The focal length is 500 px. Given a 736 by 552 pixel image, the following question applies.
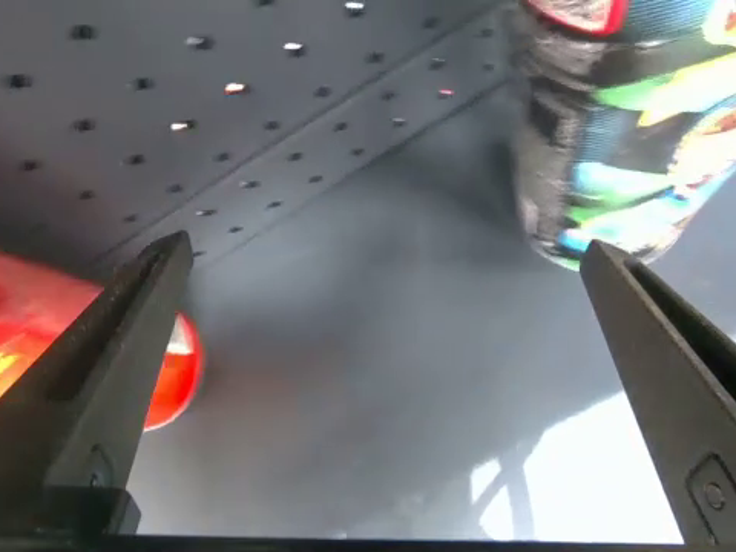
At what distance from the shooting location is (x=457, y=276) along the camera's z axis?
23.7 centimetres

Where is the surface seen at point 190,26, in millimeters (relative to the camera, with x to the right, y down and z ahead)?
(-55, -78, 154)

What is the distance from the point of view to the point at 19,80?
143 millimetres

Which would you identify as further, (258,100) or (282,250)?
(282,250)

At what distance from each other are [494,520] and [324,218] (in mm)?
160

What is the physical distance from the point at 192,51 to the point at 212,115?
0.097ft

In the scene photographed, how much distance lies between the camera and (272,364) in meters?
0.248

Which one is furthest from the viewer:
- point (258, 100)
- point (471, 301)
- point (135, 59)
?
point (471, 301)

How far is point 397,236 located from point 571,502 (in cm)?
13.7

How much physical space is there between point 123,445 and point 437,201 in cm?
19.3

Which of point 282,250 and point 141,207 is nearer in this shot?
point 141,207

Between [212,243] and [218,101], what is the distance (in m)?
0.092

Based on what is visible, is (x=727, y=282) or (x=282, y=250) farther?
(x=282, y=250)

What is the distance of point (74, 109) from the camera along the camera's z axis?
0.522 feet

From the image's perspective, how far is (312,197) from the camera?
265 mm

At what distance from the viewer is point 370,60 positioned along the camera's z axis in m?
0.201

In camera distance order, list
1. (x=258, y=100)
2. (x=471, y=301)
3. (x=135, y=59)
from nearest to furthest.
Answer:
(x=135, y=59), (x=258, y=100), (x=471, y=301)

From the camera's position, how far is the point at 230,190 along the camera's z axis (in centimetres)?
23.0

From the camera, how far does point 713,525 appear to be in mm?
82

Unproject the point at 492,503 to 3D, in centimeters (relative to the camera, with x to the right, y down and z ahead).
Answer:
(5.0, 9.2, 20.3)

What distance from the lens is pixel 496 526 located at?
0.658 feet

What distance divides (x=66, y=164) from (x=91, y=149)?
0.036 ft

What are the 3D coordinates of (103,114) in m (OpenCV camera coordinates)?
(-0.090, -0.055, 0.166)
